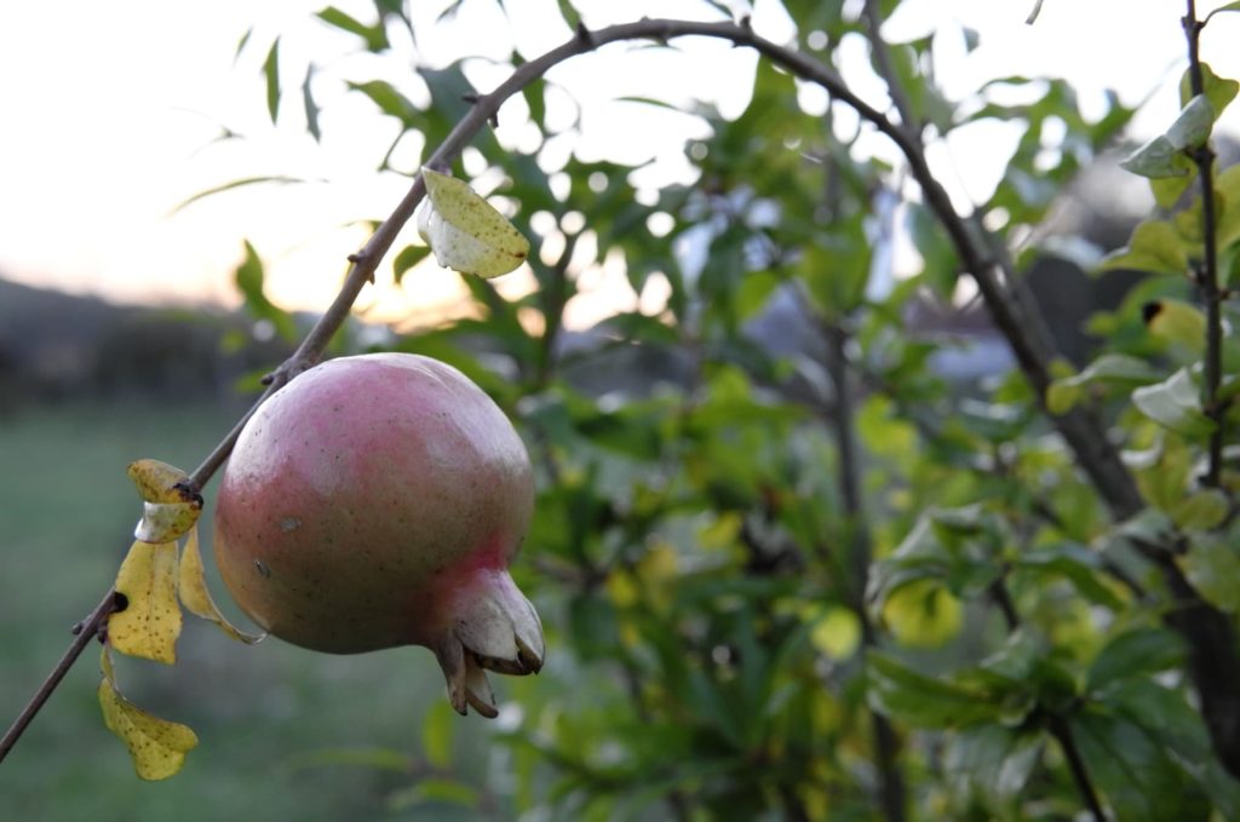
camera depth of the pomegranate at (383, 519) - 42.6 centimetres
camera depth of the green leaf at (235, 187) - 68.4 centimetres
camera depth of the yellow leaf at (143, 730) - 45.5 centimetres
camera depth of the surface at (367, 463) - 42.6 centimetres
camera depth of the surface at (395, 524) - 42.7 centimetres
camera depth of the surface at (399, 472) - 42.6 centimetres
